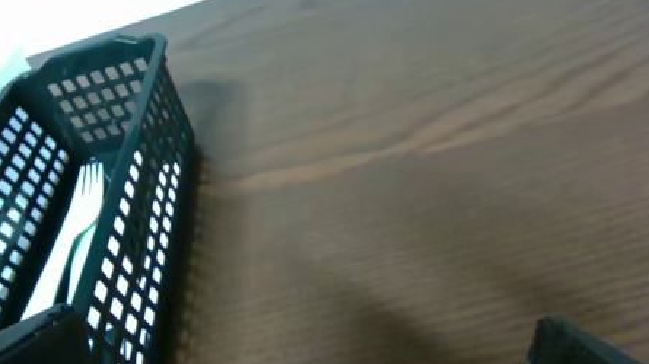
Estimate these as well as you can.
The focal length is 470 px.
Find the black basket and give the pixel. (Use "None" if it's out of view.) [40, 251]
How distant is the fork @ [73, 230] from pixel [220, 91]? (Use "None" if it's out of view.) 17.2cm
